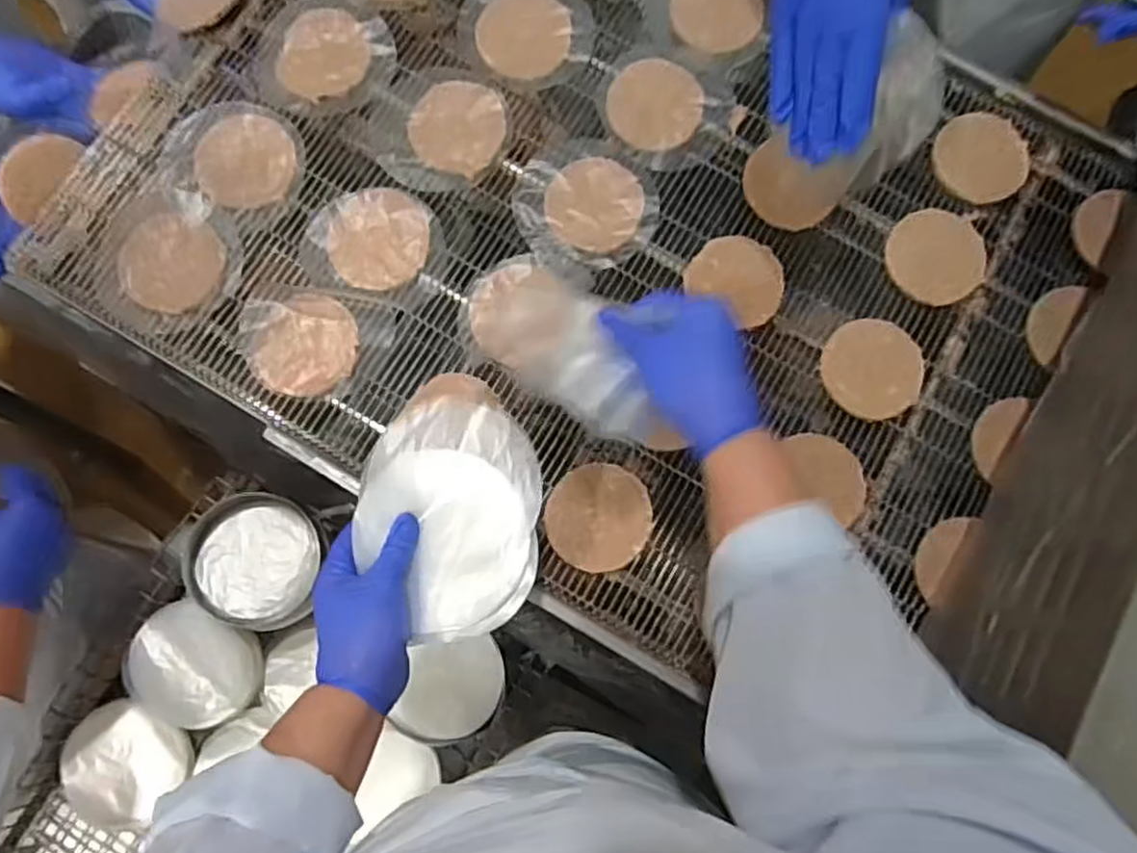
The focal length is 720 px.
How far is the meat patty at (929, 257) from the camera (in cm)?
62.7
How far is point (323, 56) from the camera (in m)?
0.638
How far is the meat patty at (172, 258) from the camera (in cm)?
60.4
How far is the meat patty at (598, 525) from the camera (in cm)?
57.0
